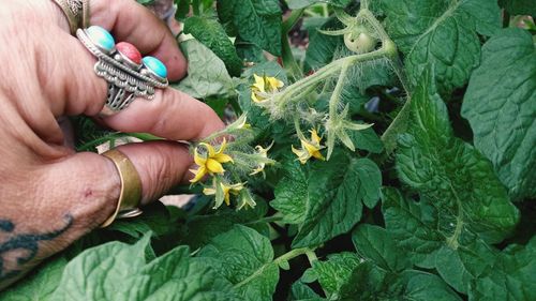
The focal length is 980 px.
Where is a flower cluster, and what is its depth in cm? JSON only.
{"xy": [299, 115], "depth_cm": 32.9}
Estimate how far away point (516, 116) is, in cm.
29.1
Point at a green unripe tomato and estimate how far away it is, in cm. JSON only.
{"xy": [359, 42], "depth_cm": 33.3}
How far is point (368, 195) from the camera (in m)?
0.340
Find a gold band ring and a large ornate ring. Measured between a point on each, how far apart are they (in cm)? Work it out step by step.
Gold band ring: at (127, 187), depth ≈ 32.1 cm
Large ornate ring: at (122, 69), depth ≈ 31.8 cm
Gap in the image plane ≈ 3.9 cm
Depth gap = 32.1 - 31.8 = 0.3 cm
Distance = √(gap in the image plane² + depth gap²) = √(3.9² + 0.3²) = 3.9 cm
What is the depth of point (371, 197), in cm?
33.9
